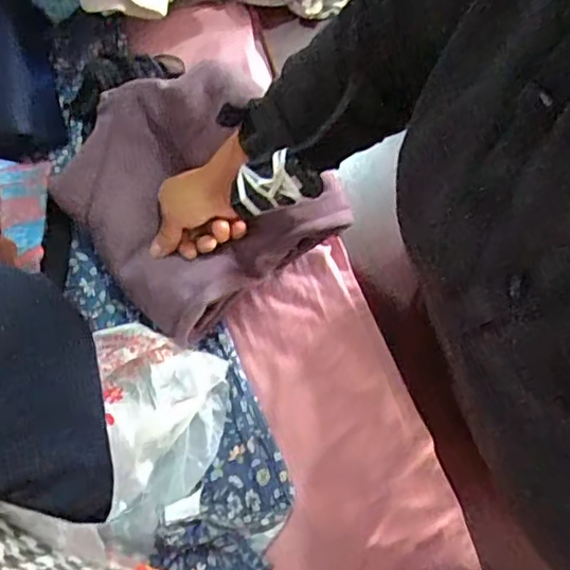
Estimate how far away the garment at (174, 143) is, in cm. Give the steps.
Edge pixels: (118, 87), (264, 278)
Physical span ≈ 22.9 cm
Apparent span = √((264 − 118)² + (278 − 87)²) = 240 px
Focal length ≈ 620 px
Distance = focal length × physical span ÷ apparent span = 620 × 22.9 ÷ 240 = 59.2 cm
